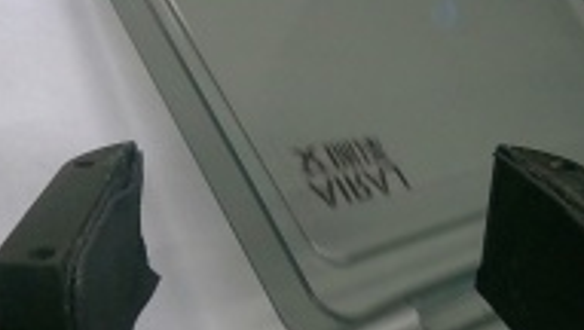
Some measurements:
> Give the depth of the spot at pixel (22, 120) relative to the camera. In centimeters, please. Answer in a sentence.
In this image, the depth of the spot at pixel (22, 120) is roughly 13.3 centimeters.
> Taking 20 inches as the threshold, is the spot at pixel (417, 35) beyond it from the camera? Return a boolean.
false
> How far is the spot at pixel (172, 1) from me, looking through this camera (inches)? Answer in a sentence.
The range from the camera to the spot at pixel (172, 1) is 6.6 inches.
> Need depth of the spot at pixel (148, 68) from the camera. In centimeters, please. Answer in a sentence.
In this image, the depth of the spot at pixel (148, 68) is roughly 15.3 centimeters.
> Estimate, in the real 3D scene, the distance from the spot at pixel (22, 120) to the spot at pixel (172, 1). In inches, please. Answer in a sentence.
The vector from the spot at pixel (22, 120) to the spot at pixel (172, 1) has a length of 2.1 inches.
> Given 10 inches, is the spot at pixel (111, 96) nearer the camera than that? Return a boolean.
true
